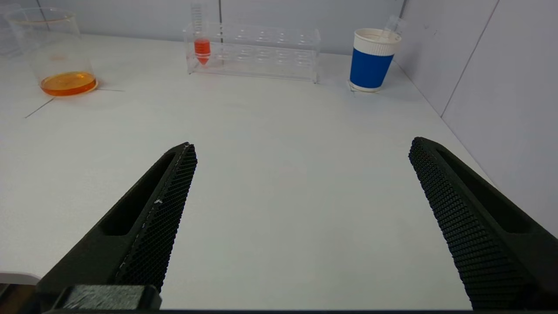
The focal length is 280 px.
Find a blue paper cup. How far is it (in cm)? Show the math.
Location: (375, 50)
Opposite edges: (371, 91), (378, 29)
Apparent size = √((378 - 371)² + (91 - 29)²) = 62 px
Real size ≈ 11.0 cm
Distance from the camera = focal length · real size / apparent size = 280 · 11.0 / 62 = 49.7 cm
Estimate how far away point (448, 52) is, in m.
0.445
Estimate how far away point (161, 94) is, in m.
0.447
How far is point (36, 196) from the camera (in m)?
0.271
